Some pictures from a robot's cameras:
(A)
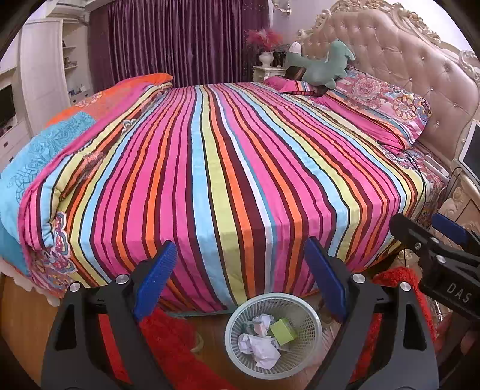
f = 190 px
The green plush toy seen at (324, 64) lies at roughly 91.3 cm from the camera.
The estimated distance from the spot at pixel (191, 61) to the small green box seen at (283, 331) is 321.1 cm.
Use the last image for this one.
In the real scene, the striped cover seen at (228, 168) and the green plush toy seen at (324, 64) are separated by 111.7 cm, point to point.
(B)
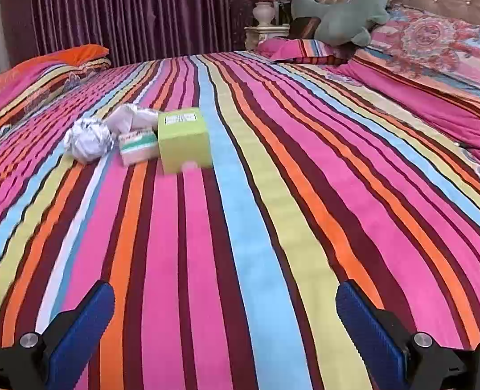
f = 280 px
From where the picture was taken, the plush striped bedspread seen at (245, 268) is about 19.3 cm away.
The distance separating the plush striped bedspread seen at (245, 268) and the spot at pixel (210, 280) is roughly 2.7 cm.
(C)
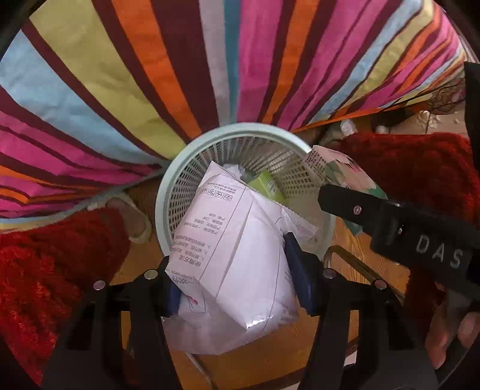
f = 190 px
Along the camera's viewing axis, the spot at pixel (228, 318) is 7.0 cm out.
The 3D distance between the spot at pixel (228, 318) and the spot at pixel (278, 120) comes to 25.0 cm.
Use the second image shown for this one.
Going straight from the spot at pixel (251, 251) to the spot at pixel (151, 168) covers 17.8 cm.
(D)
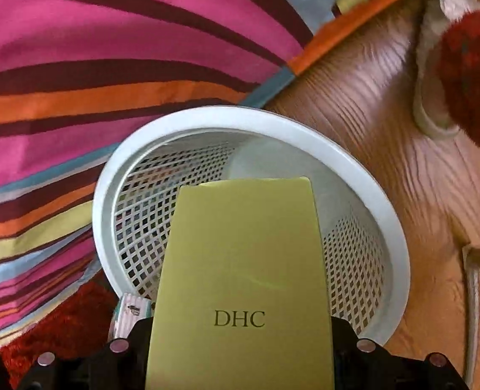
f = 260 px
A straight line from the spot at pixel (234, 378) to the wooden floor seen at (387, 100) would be 35.9 cm long.
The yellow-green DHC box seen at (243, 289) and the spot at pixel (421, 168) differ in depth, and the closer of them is the yellow-green DHC box seen at (243, 289).
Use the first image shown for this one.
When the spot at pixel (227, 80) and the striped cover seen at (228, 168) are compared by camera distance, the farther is the spot at pixel (227, 80).
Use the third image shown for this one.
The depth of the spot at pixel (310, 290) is 6.8 cm.
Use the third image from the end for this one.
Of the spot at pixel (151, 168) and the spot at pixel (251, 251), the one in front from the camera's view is the spot at pixel (251, 251).
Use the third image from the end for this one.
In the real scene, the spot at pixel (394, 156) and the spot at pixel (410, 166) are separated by 2.9 cm, point to point.
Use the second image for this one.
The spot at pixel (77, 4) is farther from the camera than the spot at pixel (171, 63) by 83.5 cm.
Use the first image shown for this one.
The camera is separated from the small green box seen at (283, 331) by 43.8 cm.
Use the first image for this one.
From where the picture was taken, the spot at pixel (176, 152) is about 48.5 cm away.
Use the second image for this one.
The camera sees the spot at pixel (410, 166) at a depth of 30.9 cm.
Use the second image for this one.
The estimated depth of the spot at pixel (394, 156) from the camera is 33.0 cm.
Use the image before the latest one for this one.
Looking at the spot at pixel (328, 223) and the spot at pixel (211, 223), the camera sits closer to the spot at pixel (211, 223).
